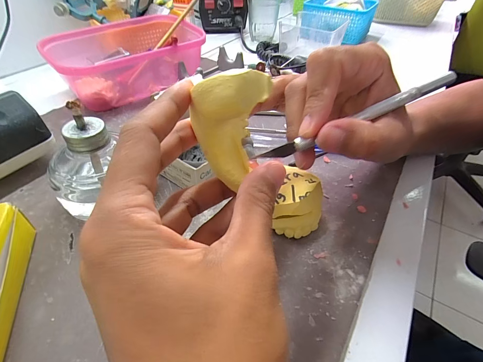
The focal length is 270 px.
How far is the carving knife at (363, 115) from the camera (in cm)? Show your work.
Opposite edges: (269, 157), (456, 76)
True size parallel to the image plane ≈ 12.4 cm
Size in the image = √((456 - 269)² + (157 - 76)²) = 204 px
Distance from the camera = focal length × true size / size in the image = 270 × 12.4 / 204 = 16.4 cm
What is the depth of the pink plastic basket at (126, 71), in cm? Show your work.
Opposite edges: (50, 66), (205, 32)
True size parallel to the image plane ≈ 22.0 cm
Size in the image = √((205 - 50)² + (66 - 32)²) = 159 px
Distance from the camera = focal length × true size / size in the image = 270 × 22.0 / 159 = 37.4 cm
